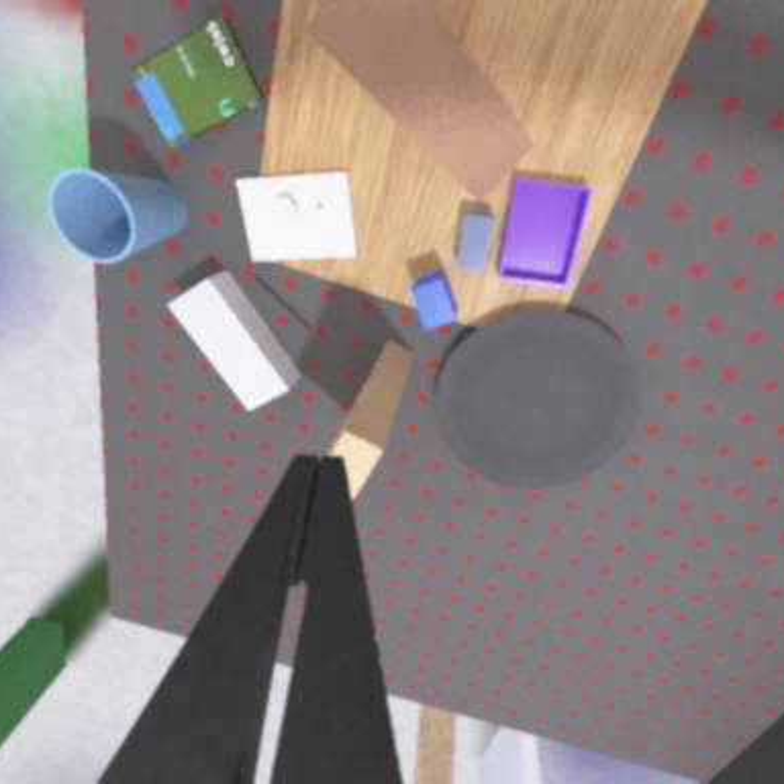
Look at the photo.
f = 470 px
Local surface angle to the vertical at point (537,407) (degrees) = 90
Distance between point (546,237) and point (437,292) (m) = 0.112
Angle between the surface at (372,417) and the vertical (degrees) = 0
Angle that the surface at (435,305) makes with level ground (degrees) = 1
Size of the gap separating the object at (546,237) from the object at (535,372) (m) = 0.023
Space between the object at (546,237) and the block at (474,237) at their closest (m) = 0.013
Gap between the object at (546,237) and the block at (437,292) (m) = 0.045
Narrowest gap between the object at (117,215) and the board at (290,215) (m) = 0.059
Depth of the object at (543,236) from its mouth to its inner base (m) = 0.017
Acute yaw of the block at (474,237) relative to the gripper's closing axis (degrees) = 84
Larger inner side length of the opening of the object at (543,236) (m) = 0.078
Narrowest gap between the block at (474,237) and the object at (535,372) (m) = 0.049
